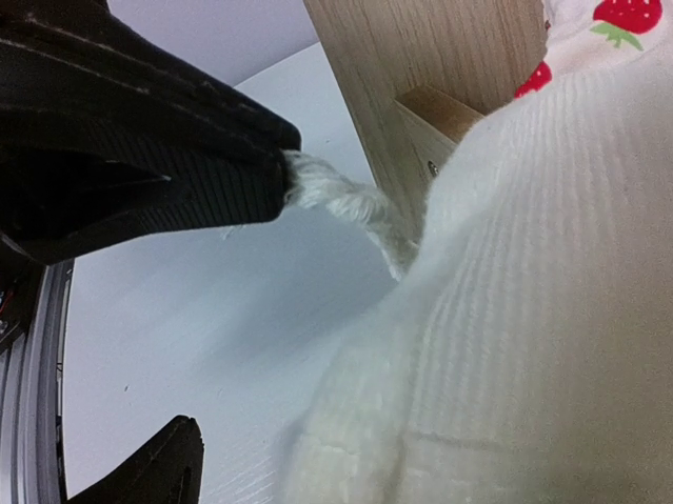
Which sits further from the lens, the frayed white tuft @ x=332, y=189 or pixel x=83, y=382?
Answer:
Pixel x=83, y=382.
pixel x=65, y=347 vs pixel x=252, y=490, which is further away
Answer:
Pixel x=65, y=347.
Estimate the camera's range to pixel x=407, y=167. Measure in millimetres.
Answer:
142 mm.
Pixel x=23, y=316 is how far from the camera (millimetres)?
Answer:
251 mm.
